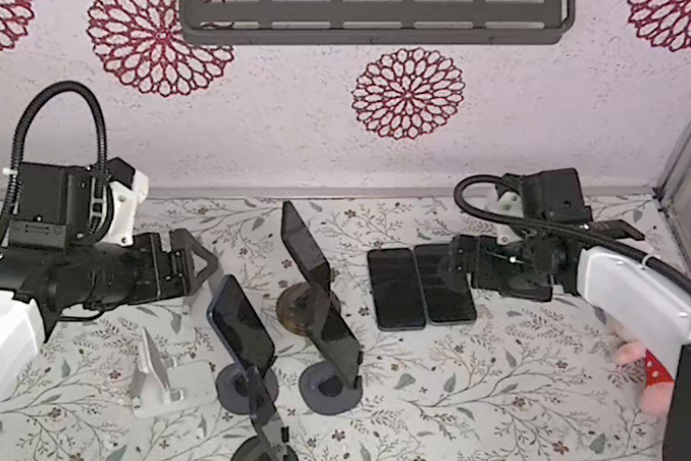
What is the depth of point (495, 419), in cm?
98.5
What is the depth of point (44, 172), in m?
0.637
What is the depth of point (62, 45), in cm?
107.3
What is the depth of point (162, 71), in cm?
111.1
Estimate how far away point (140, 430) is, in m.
0.974
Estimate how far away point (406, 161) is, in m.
1.268
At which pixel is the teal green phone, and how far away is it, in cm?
(397, 299), 110.0 cm
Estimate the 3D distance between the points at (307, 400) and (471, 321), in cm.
26.9
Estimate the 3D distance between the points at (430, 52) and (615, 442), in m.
0.586
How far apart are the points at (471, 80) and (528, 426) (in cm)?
51.0
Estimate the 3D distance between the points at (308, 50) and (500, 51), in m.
0.278
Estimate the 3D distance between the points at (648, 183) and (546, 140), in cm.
21.6
